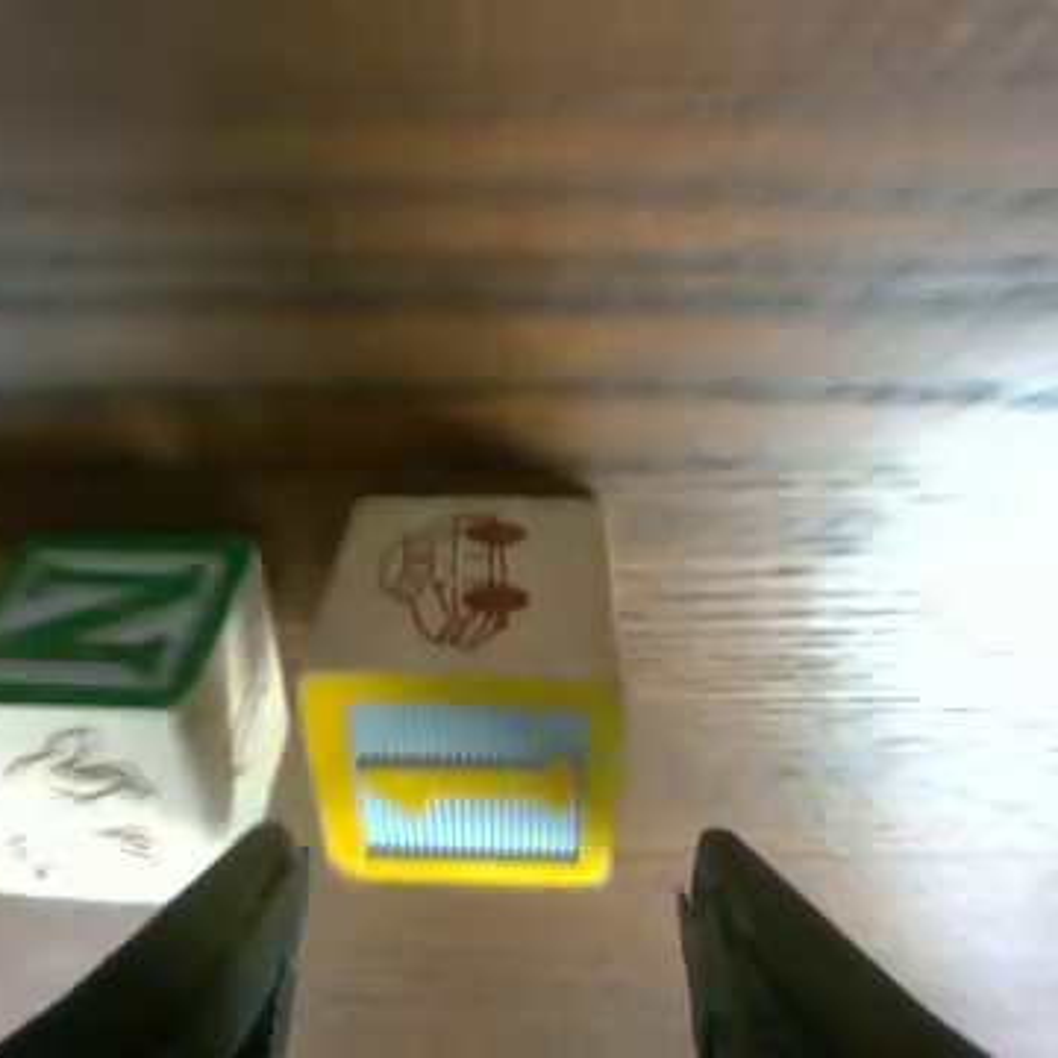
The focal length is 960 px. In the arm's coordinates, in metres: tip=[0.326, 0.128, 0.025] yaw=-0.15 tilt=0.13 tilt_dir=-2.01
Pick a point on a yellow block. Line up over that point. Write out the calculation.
Yellow block: pixel (454, 692)
Going straight down, the gripper lands at: (487, 857)
Gap right in the picture ~ -0.003 m
Gap up in the picture ~ 0.022 m
Picture right, in the arm's axes = (cos(yaw), sin(yaw)) = (cos(-0.15), sin(-0.15)) = (0.989, -0.149)
Picture up, in the arm's axes = (-sin(yaw), cos(yaw)) = (0.149, 0.989)
Move = gap right * picture right + gap up * picture up = -0.003 * (0.989, -0.149) + 0.022 * (0.149, 0.989) = (0.000, 0.022) m
New position = tip + move = (0.326, 0.128) + (0.000, 0.022) = (0.326, 0.150) m
Distance to move = sqrt(0.000**2 + 0.022**2) = 0.022 m
Lined up before the move (within 0.02 m)? 0.022 >= 0.02, so no
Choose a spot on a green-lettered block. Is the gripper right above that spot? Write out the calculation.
Green-lettered block: pixel (119, 706)
Going straight down, the gripper lands at: (487, 857)
Gap right in the picture ~ -0.035 m
Gap up in the picture ~ 0.017 m
Picture right, in the arm's axes = (cos(yaw), sin(yaw)) = (cos(-0.15), sin(-0.15)) = (0.989, -0.149)
Picture up, in the arm's axes = (-sin(yaw), cos(yaw)) = (0.149, 0.989)
Move = gap right * picture right + gap up * picture up = -0.035 * (0.989, -0.149) + 0.017 * (0.149, 0.989) = (-0.032, 0.022) m
New position = tip + move = (0.326, 0.128) + (-0.032, 0.022) = (0.294, 0.150) m
Distance to move = sqrt((-0.032)**2 + 0.022**2) = 0.039 m
Lined up (within 0.02 m)? 0.039 >= 0.02, so no
